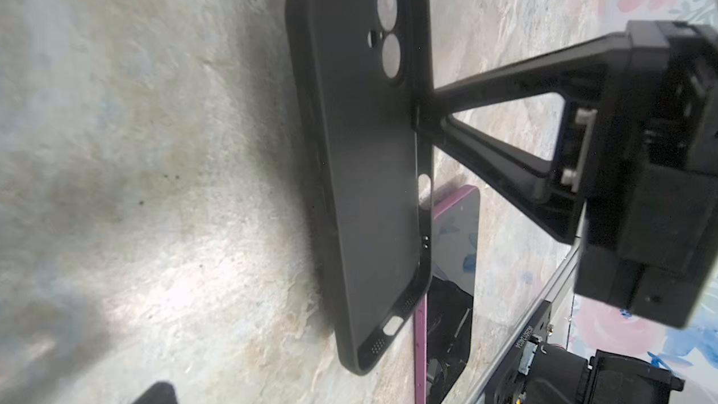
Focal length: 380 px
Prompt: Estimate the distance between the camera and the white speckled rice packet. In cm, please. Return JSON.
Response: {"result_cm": null}

